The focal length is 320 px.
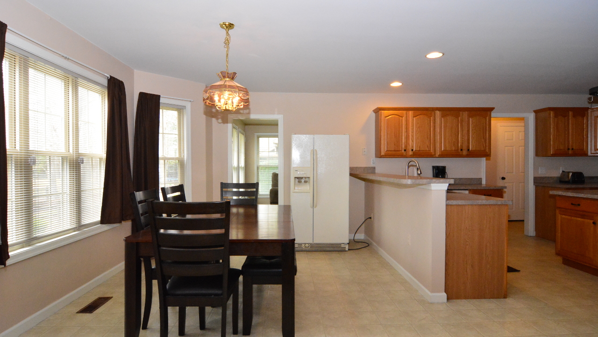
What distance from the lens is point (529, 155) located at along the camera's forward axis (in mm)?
5223

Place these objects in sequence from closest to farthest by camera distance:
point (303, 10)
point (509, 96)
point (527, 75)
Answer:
point (303, 10)
point (527, 75)
point (509, 96)

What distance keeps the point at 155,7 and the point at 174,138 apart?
7.24 feet

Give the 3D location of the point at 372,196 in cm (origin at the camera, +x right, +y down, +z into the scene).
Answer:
(107, 41, 465)

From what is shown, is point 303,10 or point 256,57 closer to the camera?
point 303,10

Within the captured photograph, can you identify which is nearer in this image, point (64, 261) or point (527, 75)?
point (64, 261)

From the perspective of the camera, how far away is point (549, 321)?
240cm

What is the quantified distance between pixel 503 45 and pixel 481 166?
265 centimetres

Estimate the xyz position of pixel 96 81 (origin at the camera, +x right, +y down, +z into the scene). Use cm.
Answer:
(-203, -87, 318)

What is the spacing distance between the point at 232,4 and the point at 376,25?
3.84 ft

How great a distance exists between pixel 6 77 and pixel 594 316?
4.66m

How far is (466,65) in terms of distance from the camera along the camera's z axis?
3639 millimetres

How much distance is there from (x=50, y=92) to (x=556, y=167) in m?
6.82

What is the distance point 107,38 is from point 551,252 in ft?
18.9

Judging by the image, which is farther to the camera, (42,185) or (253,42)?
(253,42)

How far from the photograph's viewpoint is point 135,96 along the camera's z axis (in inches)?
154

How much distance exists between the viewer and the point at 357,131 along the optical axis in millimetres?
5113

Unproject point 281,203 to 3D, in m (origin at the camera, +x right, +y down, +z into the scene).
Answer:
(-0.27, 0.54, 4.96)

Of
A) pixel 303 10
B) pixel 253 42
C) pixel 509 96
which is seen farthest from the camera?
pixel 509 96

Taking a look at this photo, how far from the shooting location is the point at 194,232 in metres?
2.08

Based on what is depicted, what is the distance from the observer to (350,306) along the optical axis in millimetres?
2662

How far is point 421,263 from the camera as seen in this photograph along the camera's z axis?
294 cm

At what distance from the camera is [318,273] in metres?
3.49
